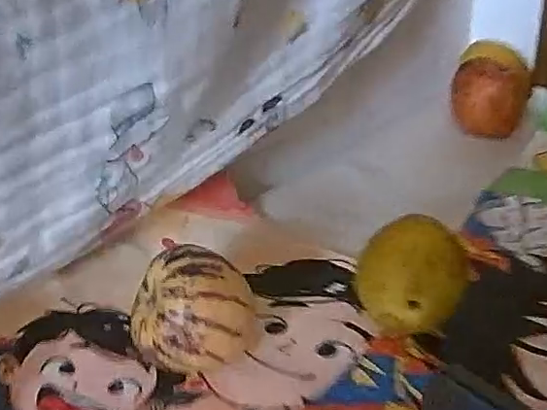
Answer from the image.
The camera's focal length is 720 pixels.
To slide the yellow-green pear at (414, 288) toward the centre of the photo, which side of it should I push, right or left?

Right.

Turn the picture upside down. Is the yellow-green pear at (414, 288) now to the left or right of the striped yellow-brown fruit at (195, 312)?

Left.

If you cut out the reddish apple at (487, 101) and the striped yellow-brown fruit at (195, 312) and pasted them in a row reversing their left-to-right order, which would be leftmost, the reddish apple at (487, 101) or the striped yellow-brown fruit at (195, 312)?

The reddish apple.

Would nudging the camera rightward bring the reddish apple at (487, 101) closer to the middle of the view?

Yes.

Scanning the photo bottom row first and moving up, which gets encountered later, the reddish apple at (487, 101) or the yellow-green pear at (414, 288)?

The reddish apple.

